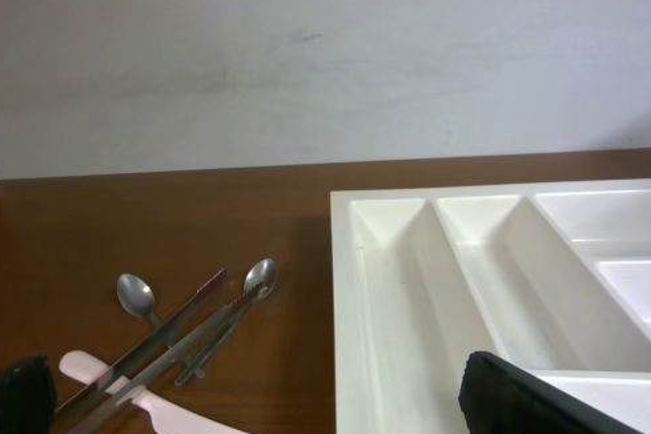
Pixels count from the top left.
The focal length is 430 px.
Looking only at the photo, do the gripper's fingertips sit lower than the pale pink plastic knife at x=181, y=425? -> Nope.
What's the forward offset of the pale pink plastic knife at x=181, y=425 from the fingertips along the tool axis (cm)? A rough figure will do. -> About 12 centimetres, forward only.
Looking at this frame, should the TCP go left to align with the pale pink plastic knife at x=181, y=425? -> yep
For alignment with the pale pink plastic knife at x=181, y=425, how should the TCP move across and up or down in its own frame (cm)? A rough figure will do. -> Move the gripper 5 centimetres to the left and 16 centimetres down.
